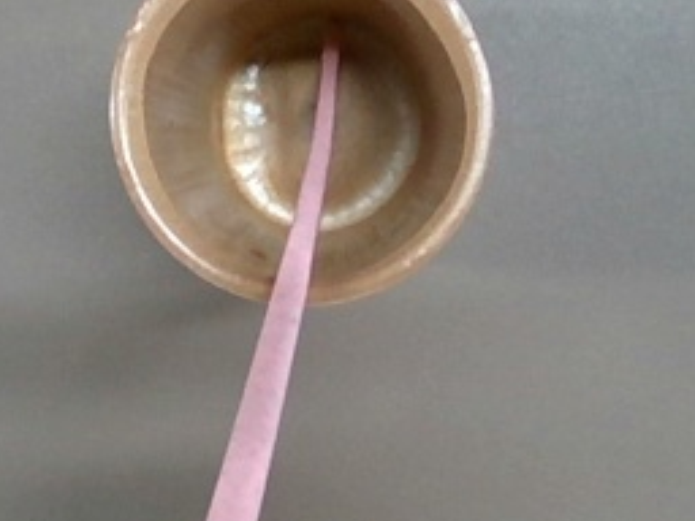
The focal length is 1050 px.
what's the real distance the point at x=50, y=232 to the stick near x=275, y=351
7.0 in

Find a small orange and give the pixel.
No small orange in this image

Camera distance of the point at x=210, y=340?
13.8 in

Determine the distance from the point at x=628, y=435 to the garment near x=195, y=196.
Not in the image

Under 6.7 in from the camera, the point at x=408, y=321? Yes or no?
No

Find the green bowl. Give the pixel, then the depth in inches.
No green bowl in this image

